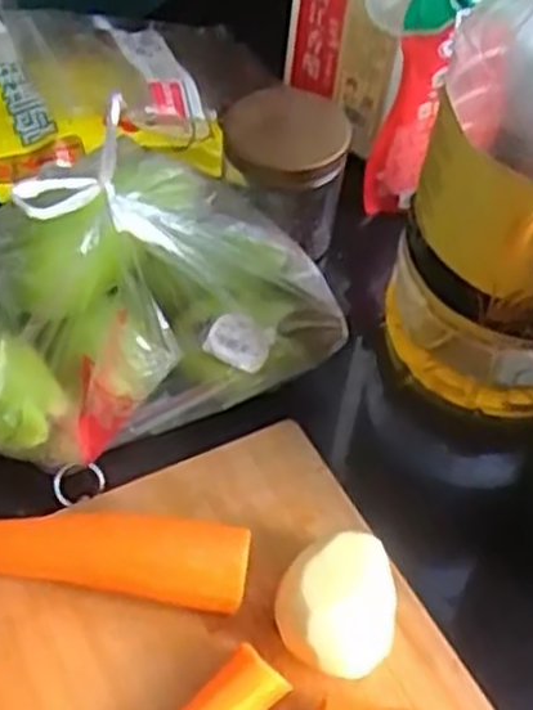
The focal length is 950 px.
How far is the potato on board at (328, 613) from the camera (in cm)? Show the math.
Endpoints: (342, 531), (342, 679)
True size: about 7.5 cm
Apparent size = 679 - 531 = 148 px
Depth = focal length * true size / apparent size = 950 * 7.5 / 148 = 48.1 cm
